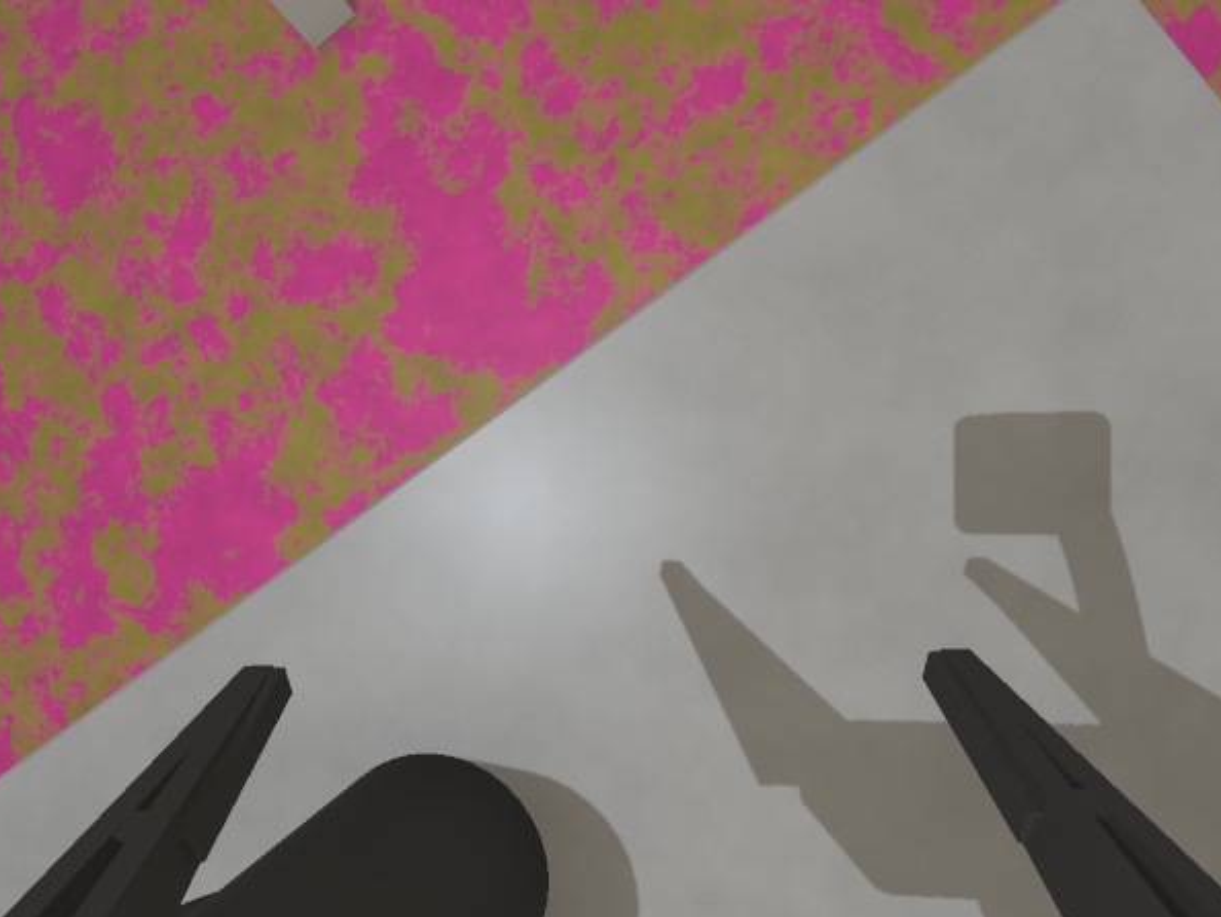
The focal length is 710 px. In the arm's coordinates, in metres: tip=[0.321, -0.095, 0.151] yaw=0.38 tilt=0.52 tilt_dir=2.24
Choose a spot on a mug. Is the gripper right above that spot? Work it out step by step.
Mug: at (377, 891)
Going straight down, the gripper lands at: (671, 565)
Offset right in the picture ≈ -0.070 m
Offset up in the picture ≈ -0.073 m
Picture right, in the arm's axes = (cos(yaw), sin(yaw)) = (cos(0.38), sin(0.38)) = (0.929, 0.371)
Picture up, in the arm's axes = (-sin(yaw), cos(yaw)) = (-0.371, 0.929)
Move = offset right * picture right + offset up * picture up = -0.070 * (0.929, 0.371) + (-0.073) * (-0.371, 0.929) = (-0.038, -0.094) m
New position = tip + move = (0.321, -0.095) + (-0.038, -0.094) = (0.283, -0.189) m
Length of the move = sqrt((-0.038)^2 + (-0.094)^2) = 0.101 m
Lined up (within 0.02 m)? 0.101 >= 0.02, so no
